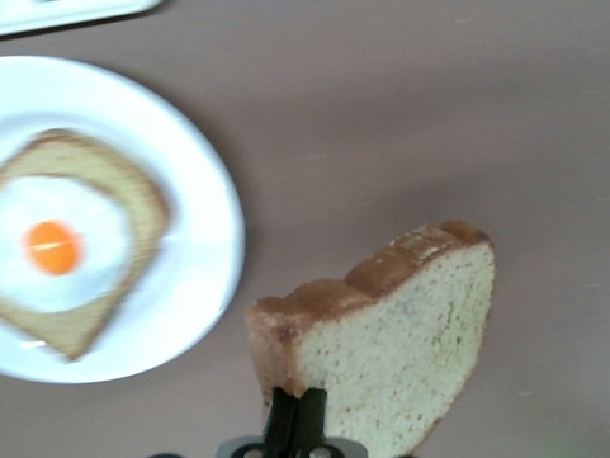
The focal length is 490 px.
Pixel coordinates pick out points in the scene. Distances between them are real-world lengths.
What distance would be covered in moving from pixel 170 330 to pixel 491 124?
281 millimetres

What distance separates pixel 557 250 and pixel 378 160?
181mm

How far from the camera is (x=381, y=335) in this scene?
0.19m

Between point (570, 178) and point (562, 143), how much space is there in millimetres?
30

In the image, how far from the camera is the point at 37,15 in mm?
300

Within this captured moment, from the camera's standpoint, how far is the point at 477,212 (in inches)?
15.06

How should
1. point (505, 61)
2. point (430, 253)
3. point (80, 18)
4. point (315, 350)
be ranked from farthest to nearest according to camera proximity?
point (505, 61), point (80, 18), point (430, 253), point (315, 350)

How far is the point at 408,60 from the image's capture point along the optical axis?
1.096 ft

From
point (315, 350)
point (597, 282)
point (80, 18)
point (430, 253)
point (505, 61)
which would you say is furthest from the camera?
point (597, 282)

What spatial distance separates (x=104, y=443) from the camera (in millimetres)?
423

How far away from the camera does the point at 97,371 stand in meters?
0.37

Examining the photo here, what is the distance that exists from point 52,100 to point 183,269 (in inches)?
5.26

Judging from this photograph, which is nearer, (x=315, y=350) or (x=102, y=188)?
(x=315, y=350)

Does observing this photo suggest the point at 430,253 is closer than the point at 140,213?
Yes

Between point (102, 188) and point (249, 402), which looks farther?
point (249, 402)

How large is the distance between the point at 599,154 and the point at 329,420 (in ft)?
1.08

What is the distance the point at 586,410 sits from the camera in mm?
479

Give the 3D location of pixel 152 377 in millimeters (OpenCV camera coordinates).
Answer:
(-124, 122, 406)

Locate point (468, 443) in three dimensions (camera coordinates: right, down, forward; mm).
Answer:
(164, 215, 476)

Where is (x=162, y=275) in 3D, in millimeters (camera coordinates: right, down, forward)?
(-101, 34, 357)

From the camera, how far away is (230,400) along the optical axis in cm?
42.3

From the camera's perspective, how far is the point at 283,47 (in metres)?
0.32

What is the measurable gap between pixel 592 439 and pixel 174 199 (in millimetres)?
491
